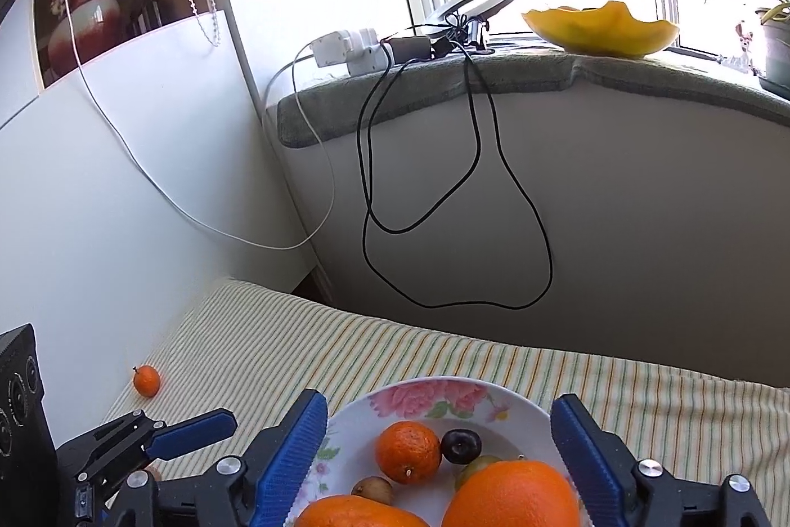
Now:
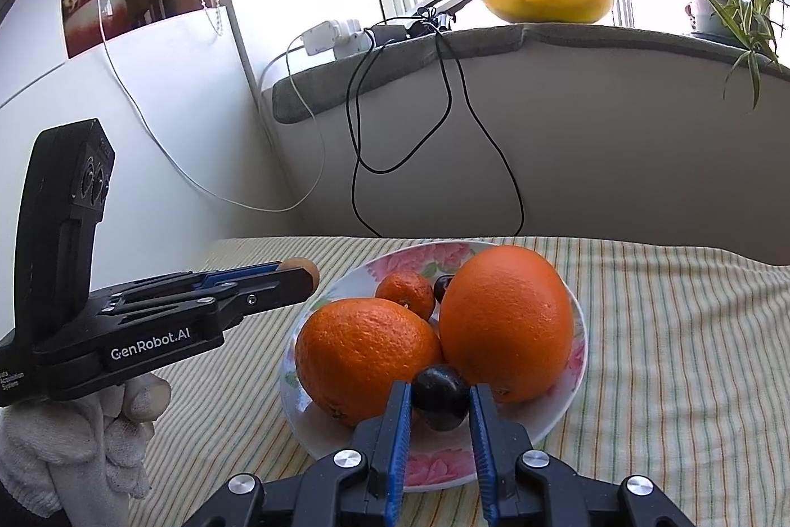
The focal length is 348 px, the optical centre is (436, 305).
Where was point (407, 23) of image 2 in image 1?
[433, 35]
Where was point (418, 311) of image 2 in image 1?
[422, 478]
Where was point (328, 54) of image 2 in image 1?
[341, 68]
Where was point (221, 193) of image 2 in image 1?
[221, 226]
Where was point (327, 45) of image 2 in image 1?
[338, 59]
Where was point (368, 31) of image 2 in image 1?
[385, 45]
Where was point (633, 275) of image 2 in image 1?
[662, 420]
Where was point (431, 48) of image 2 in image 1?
[459, 77]
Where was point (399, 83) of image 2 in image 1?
[420, 115]
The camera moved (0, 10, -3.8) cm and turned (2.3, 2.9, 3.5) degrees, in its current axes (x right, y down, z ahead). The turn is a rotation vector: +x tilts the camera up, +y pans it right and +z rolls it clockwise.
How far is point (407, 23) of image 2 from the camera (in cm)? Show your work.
In image 1: (433, 35)
Lens distortion: too large to triangulate
Estimated depth: about 45.9 cm
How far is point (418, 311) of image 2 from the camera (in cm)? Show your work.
In image 1: (422, 478)
Lens distortion: too large to triangulate
Estimated depth: about 21.6 cm
